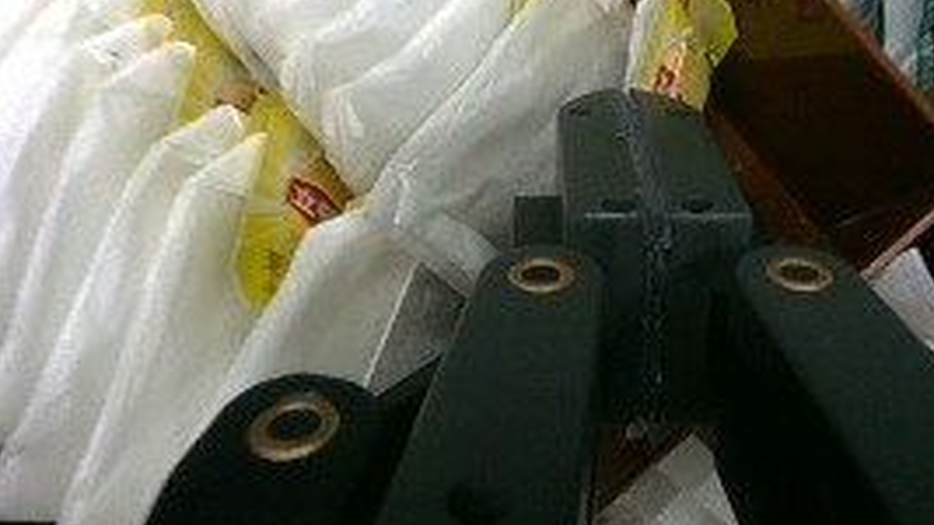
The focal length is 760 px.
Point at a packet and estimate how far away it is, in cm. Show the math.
Position in the image: (33, 474)
Opposite edges: (4, 519), (200, 116)
Apparent span = sqrt((200 - 4)^2 + (519 - 116)^2) = 448 px
Actual span ≈ 5.5 cm
Depth = focal length * actual span / apparent span = 760 * 5.5 / 448 = 9.3 cm
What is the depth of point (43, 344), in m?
0.096
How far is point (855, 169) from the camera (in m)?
0.111
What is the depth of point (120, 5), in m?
0.111
